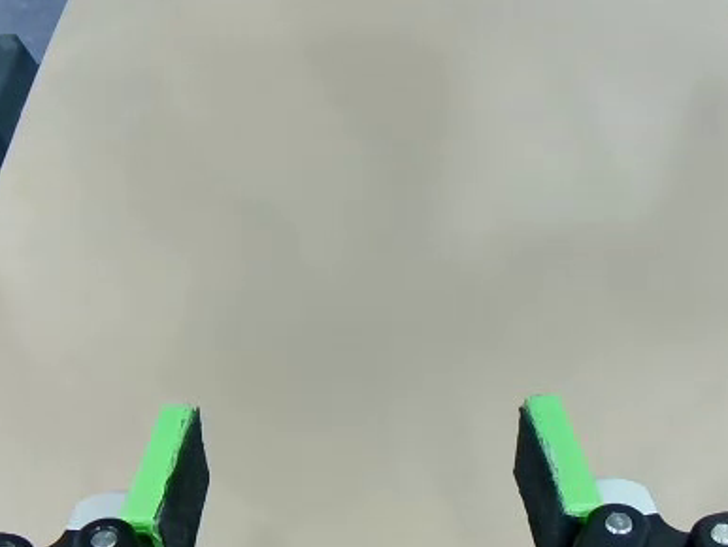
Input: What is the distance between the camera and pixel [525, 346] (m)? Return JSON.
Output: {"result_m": 0.360}
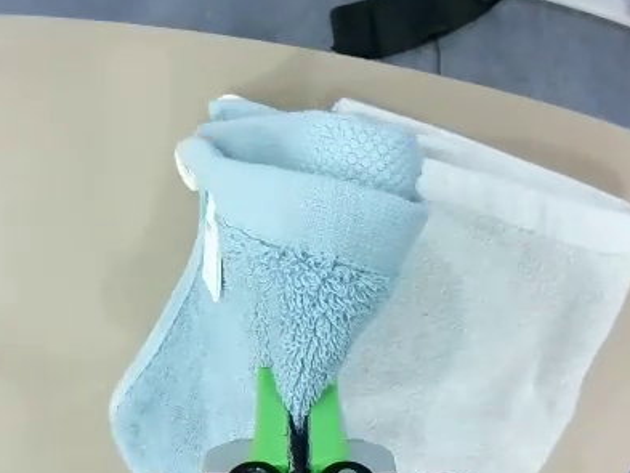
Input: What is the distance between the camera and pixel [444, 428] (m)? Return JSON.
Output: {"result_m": 0.277}
